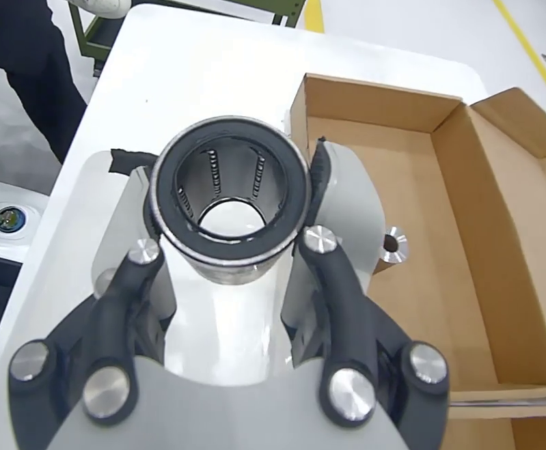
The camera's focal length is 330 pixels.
Prompt: depth check: point [401, 235] vs point [466, 26], which is farther
a: point [401, 235]
b: point [466, 26]
Response: b

Prompt: What is the distance between the camera and point [435, 38]?
a: 61.0 in
b: 38.9 in
Response: a

Prompt: Which has the larger distance to the camera, point [94, 41] or point [156, 415]?
a: point [94, 41]
b: point [156, 415]
Response: a

Prompt: depth of point [499, 63]
a: 192.8 in
b: 90.8 in
c: 132.3 in
d: 62.4 in
Response: d

Prompt: Depth to point [209, 98], please.
a: 15.9 in
b: 27.5 in
c: 9.1 in
Response: a

Prompt: Measure how far point [401, 235] and point [209, 98] are from each other.
a: 11.0 in
b: 19.9 in
c: 3.4 in
d: 6.1 in
Response: a

Prompt: Tell me how far it is between point [499, 63] and point [466, 26].
a: 11.3 in
b: 6.2 in
Response: a

